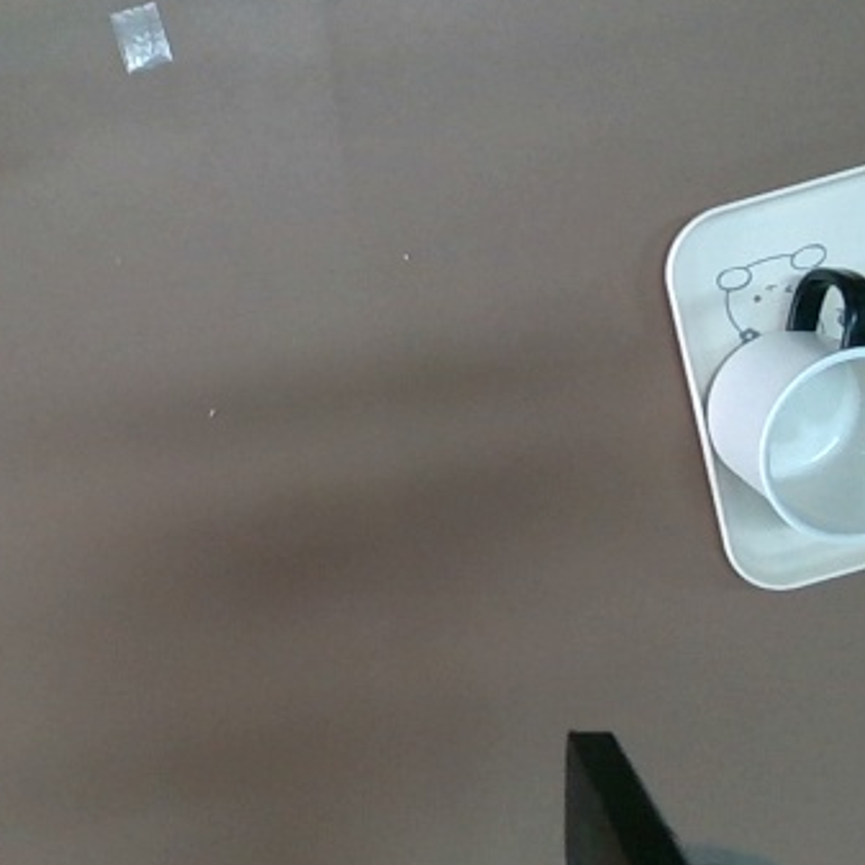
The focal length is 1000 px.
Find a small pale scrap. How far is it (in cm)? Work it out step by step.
Pixel: (137, 39)
Opposite edges: (131, 6), (150, 67)
Span in the image = √((150 - 131)² + (67 - 6)²) = 64 px
Real span ≈ 3.1 cm
Distance = focal length × real span / span in the image = 1000 × 3.1 / 64 = 48.4 cm
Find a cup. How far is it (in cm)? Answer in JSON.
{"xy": [850, 435], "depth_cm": 53.5}
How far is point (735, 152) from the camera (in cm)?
51.2
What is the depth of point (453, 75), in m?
0.501
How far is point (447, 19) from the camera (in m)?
0.495
